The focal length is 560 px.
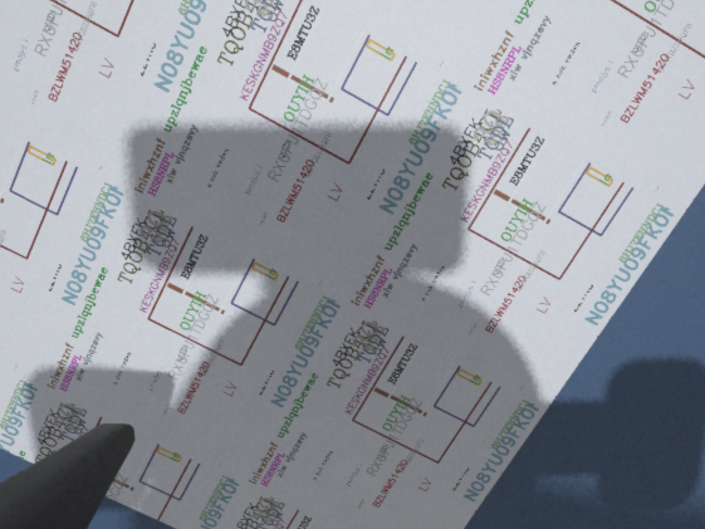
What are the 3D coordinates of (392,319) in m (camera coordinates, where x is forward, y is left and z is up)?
(0.134, -0.010, -0.013)

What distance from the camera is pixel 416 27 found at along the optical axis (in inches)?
4.57

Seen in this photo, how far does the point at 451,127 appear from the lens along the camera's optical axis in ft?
0.40

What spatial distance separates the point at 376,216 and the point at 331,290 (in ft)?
0.07

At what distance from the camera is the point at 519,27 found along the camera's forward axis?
11.5 cm

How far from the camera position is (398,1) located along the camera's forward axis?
115 mm

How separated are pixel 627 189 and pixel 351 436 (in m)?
0.09

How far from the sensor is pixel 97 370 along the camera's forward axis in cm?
14.0

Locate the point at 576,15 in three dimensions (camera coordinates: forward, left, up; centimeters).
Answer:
(11.4, -4.7, 5.2)

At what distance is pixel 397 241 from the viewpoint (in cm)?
12.9

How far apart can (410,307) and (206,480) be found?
0.232 feet

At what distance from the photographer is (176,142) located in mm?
124

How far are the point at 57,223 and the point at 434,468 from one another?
0.11 m

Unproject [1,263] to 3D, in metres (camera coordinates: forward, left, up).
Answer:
(0.133, 0.083, 0.000)

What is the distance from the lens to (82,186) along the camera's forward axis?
0.419 feet

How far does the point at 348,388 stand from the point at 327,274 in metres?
0.03

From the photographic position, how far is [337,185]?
0.412 feet
